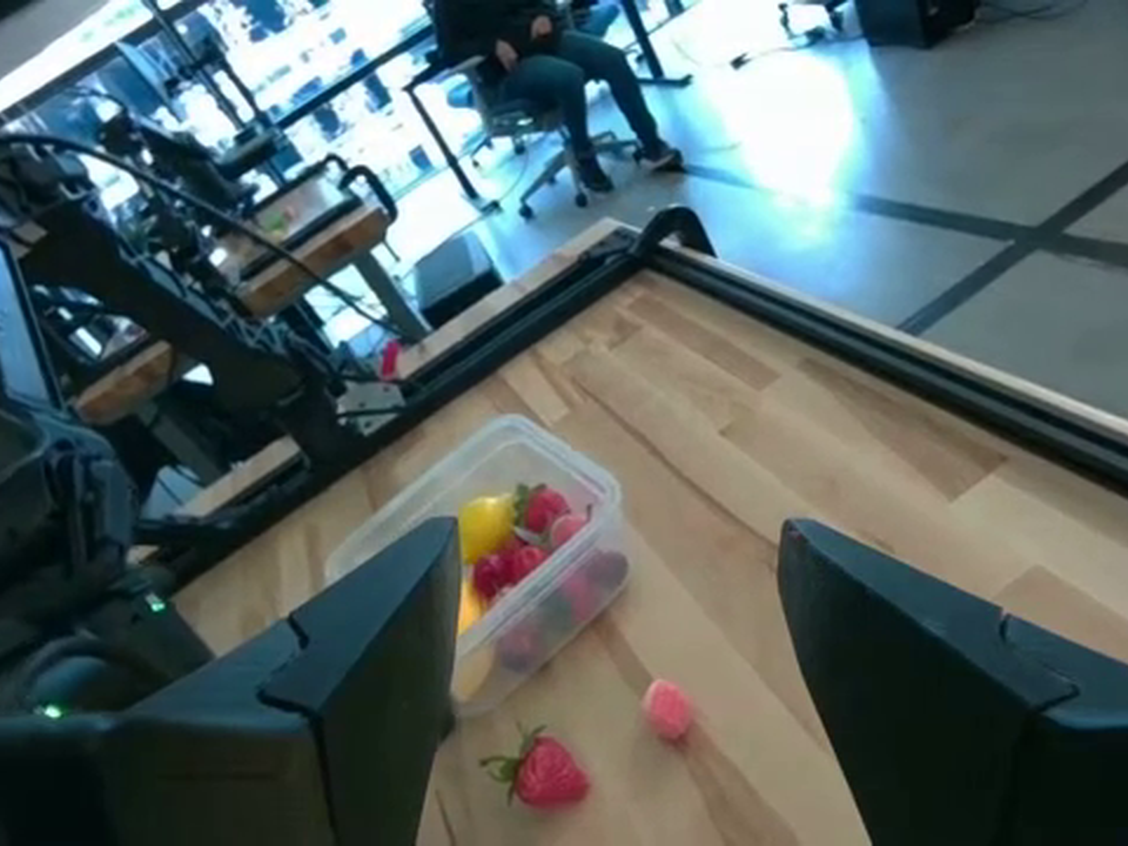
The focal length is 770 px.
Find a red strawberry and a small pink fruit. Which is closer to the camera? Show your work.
Red strawberry: pixel (489, 572), depth ≈ 48.1 cm
Small pink fruit: pixel (668, 706), depth ≈ 36.3 cm
Compare the depths: 36.3 < 48.1
Closer to the camera: small pink fruit
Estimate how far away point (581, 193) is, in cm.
355.4
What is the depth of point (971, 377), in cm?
43.5
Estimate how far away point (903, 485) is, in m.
0.417
